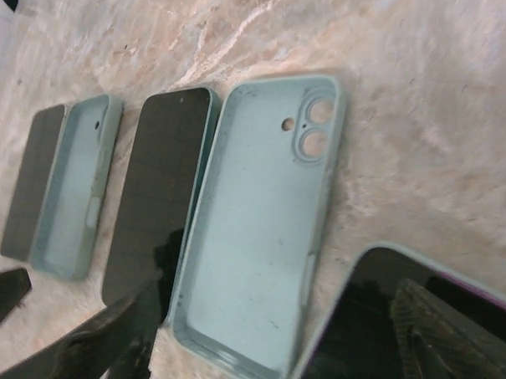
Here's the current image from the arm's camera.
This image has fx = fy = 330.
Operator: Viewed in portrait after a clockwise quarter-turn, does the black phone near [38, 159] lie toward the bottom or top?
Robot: Top.
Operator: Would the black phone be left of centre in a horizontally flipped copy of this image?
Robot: No.
